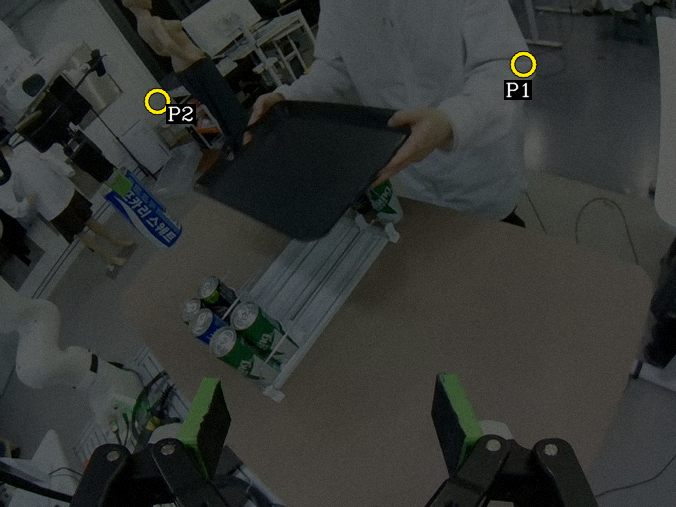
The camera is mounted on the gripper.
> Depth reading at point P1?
53.8 cm
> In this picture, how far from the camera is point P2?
390.6 cm
